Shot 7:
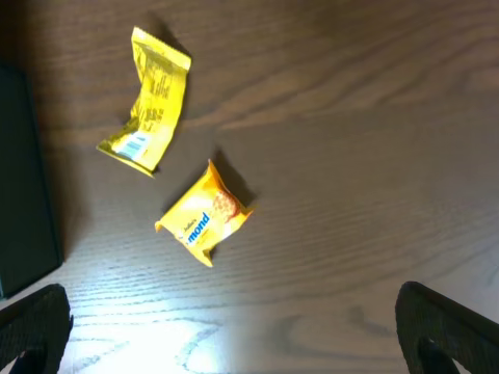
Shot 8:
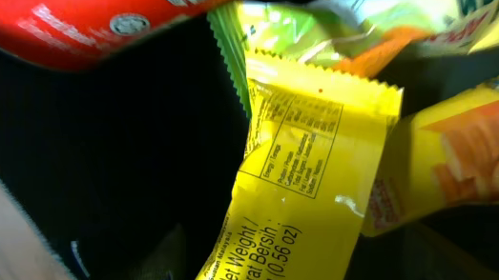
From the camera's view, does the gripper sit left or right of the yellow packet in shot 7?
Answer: right
